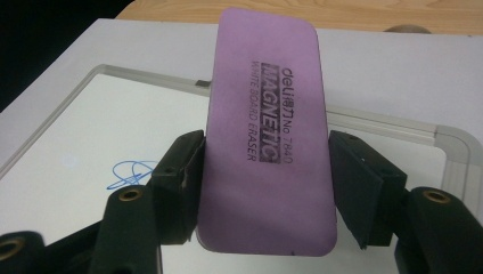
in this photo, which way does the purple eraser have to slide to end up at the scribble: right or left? left
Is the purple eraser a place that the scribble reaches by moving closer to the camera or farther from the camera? closer
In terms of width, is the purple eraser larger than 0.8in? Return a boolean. true
